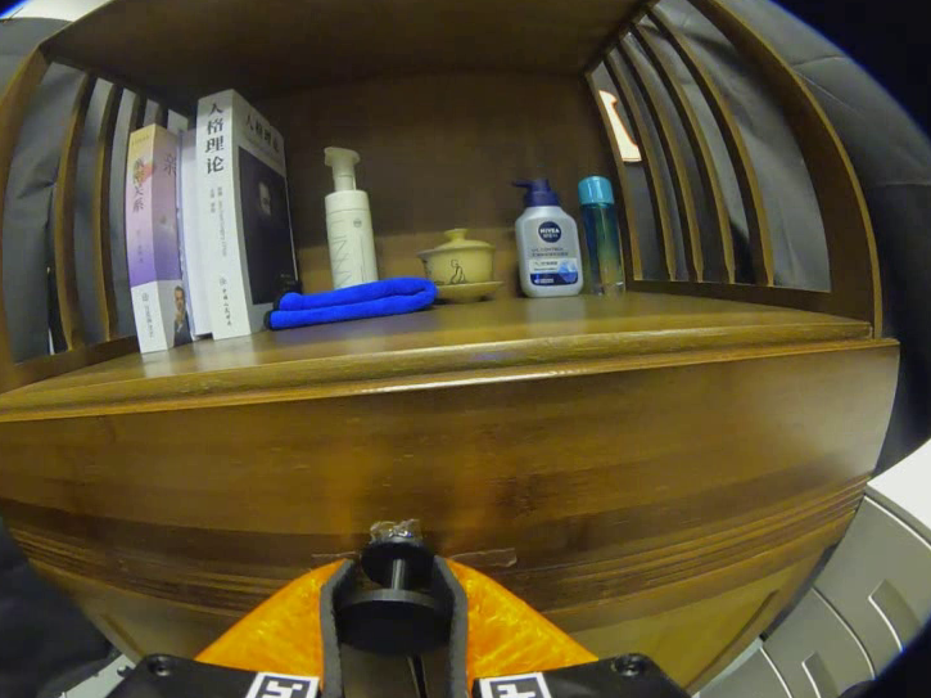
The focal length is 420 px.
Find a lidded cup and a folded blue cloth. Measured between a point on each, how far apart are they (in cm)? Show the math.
Lidded cup: at (459, 261), depth: about 38.1 cm
Folded blue cloth: at (352, 302), depth: about 33.5 cm
Offset across the image: about 11.2 cm
Depth offset = 38.1 - 33.5 = 4.6 cm
Total distance = sqrt(offset across the image^2 + depth offset^2) = sqrt(11.2^2 + 4.6^2) = 12.1 cm
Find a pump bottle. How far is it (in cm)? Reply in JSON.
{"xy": [349, 223], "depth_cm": 36.6}
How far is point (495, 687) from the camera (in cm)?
6.4
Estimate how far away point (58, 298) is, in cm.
25.9
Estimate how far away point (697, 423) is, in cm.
13.2
